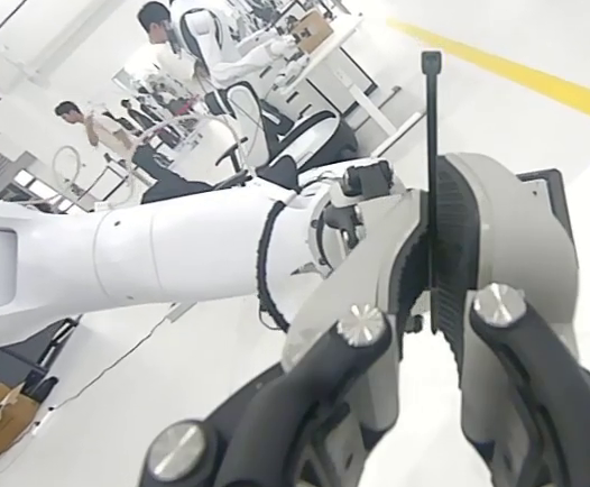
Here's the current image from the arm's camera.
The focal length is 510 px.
Comparing the point at (126, 63) and the point at (542, 48), the smaller distance from the camera belongs to the point at (542, 48).
The camera sees the point at (564, 71) at a depth of 1.89 m.
Of the point at (77, 52) and the point at (185, 349), the camera is closer to the point at (185, 349).
